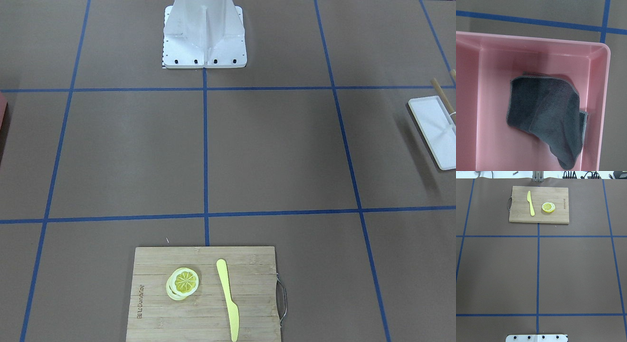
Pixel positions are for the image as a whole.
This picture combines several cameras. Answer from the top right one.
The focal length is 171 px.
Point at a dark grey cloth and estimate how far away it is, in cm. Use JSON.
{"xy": [546, 118], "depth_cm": 30.5}
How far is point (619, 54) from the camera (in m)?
0.35
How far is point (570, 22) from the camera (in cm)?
34.0
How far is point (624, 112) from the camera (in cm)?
35.9
